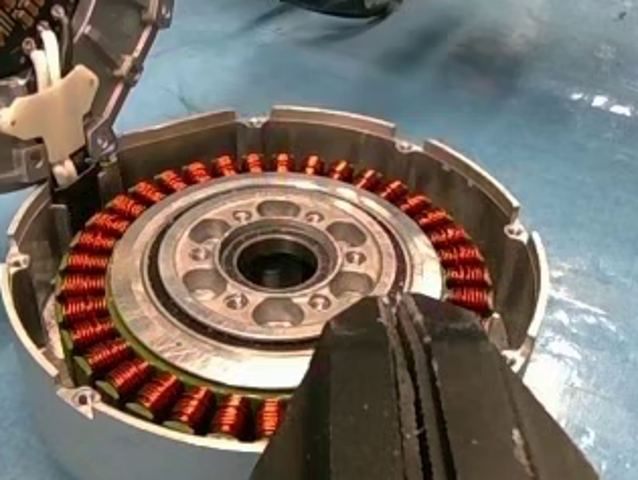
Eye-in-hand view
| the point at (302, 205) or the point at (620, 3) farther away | The point at (620, 3) |
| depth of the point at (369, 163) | 0.173 m |
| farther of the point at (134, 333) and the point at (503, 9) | The point at (503, 9) |
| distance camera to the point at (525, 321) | 0.135 m |
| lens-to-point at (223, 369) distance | 0.125 m |
